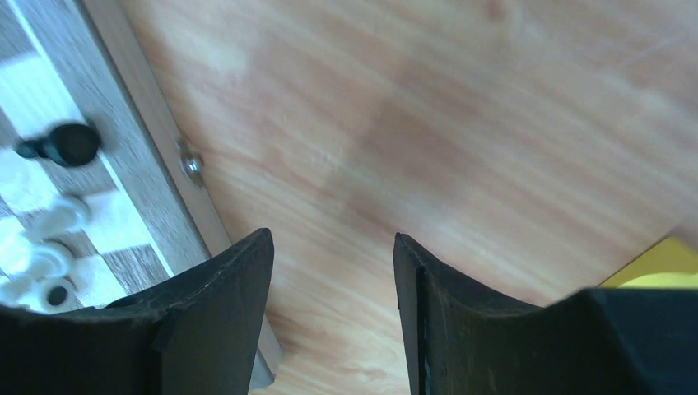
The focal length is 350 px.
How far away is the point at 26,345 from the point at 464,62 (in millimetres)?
161

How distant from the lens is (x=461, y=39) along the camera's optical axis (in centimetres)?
14.9

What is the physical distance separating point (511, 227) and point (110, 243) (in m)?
0.21

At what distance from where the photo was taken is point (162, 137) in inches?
6.31

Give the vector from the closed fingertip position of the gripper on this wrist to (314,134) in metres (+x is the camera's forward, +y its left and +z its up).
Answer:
(0.022, 0.009, 0.047)

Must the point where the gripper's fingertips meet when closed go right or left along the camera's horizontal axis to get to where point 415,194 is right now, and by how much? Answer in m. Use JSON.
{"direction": "right", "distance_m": 0.042}

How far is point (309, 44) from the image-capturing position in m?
0.15

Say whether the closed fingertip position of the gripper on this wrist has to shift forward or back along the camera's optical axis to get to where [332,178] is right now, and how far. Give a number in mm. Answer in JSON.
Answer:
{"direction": "forward", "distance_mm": 32}

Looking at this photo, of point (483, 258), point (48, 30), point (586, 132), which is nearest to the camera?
point (48, 30)

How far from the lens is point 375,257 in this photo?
200 millimetres

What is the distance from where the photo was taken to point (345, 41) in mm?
152

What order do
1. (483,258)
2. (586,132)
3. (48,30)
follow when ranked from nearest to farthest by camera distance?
(48,30), (586,132), (483,258)

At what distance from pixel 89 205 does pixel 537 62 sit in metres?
0.21

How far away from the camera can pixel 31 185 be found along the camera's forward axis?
165 mm

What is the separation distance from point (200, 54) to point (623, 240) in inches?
9.11

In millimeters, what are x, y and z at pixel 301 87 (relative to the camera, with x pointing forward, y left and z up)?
(162, 20, 49)

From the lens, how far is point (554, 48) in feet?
0.48

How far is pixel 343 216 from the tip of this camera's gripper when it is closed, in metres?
0.04

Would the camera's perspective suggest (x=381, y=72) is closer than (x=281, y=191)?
Yes

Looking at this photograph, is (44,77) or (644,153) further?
(644,153)

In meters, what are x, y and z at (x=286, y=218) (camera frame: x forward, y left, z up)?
(0.193, 0.032, -0.013)

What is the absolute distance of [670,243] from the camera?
7.05 inches

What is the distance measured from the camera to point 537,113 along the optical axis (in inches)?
6.28

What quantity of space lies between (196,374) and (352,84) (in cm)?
12.8

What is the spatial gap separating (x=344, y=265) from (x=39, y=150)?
0.15m

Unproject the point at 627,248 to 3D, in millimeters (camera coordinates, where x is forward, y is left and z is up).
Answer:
(187, -151, -29)

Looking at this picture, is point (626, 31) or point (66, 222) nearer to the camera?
point (626, 31)
